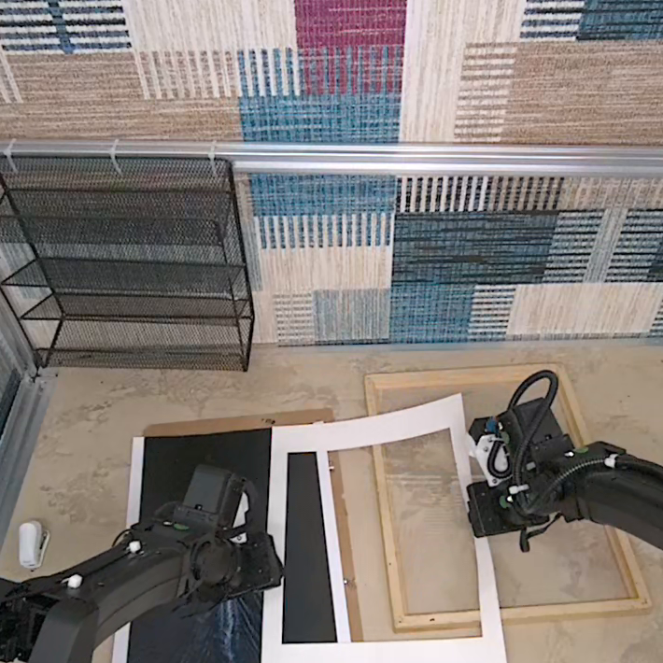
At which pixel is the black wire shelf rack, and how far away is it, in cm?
(105, 262), 112.9 cm
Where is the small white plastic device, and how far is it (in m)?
(33, 541), 0.964 m
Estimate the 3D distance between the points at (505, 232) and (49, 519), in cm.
81.4
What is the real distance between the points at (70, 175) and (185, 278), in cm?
25.5
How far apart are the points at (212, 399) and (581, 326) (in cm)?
66.0
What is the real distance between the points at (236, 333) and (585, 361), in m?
0.60
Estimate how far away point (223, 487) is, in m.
0.77
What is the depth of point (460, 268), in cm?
116.6
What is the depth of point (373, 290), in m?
1.19
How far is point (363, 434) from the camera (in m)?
1.10
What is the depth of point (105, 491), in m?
1.05
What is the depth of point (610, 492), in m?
0.66
